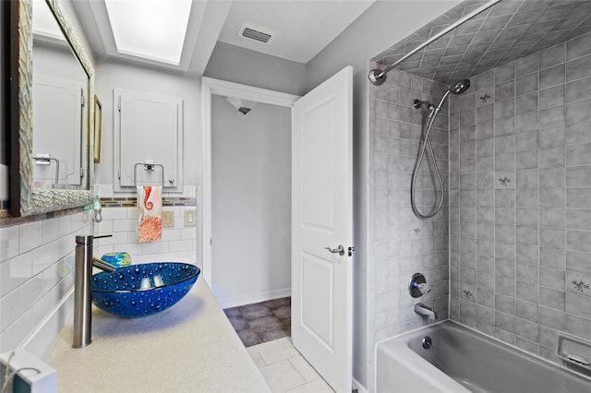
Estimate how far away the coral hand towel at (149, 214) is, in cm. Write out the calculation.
Edges: (149, 185), (149, 241)
True span ≈ 34.3 cm
Apparent span = 241 − 185 = 56 px
Focal length ≈ 280 px
Depth = focal length × true span ÷ apparent span = 280 × 34.3 ÷ 56 = 171.5 cm
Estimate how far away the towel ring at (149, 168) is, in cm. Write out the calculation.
Edges: (133, 175), (164, 175)
True span ≈ 19.9 cm
Apparent span = 164 − 133 = 31 px
Depth = focal length × true span ÷ apparent span = 280 × 19.9 ÷ 31 = 179.7 cm
